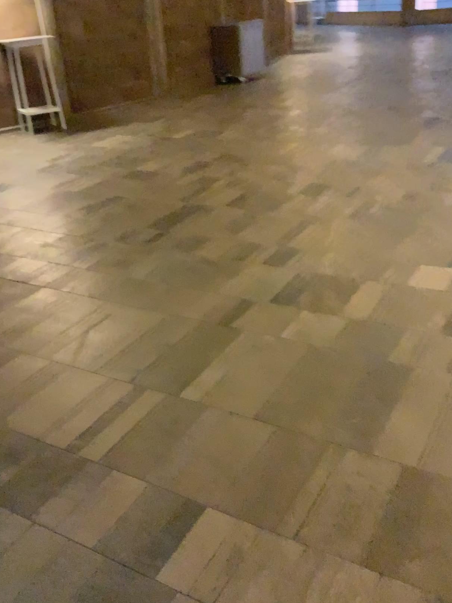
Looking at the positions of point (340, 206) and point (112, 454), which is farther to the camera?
point (340, 206)

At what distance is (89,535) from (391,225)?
9.50 ft

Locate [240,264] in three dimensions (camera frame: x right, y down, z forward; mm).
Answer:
(88, -225, 3640)

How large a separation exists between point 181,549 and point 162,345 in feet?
4.00

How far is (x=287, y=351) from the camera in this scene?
2.74m

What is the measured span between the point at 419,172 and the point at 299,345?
2.63 meters

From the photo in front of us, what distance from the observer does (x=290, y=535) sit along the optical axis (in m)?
1.79

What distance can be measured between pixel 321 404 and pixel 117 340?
43.3 inches

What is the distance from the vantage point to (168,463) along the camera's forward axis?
211 centimetres

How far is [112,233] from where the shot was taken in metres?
4.29

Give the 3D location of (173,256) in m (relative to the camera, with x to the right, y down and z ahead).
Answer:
(-0.34, -0.29, 3.82)

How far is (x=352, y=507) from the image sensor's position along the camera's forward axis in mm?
1869

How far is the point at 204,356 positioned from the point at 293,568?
1196 millimetres

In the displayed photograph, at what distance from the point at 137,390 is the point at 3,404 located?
57cm

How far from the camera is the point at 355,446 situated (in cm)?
213

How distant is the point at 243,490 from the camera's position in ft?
6.47

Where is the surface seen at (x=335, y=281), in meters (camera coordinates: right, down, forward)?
(0.61, -0.11, 3.34)

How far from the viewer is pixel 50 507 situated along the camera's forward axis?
6.43ft

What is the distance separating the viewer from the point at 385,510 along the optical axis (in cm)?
185
